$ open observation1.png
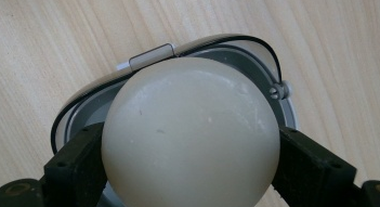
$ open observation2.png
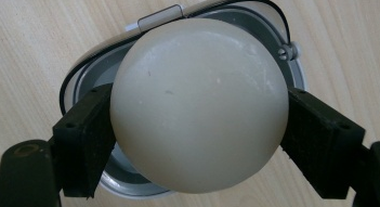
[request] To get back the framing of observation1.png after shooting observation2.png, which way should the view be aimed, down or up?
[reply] up
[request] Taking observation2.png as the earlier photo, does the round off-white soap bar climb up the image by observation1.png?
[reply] no
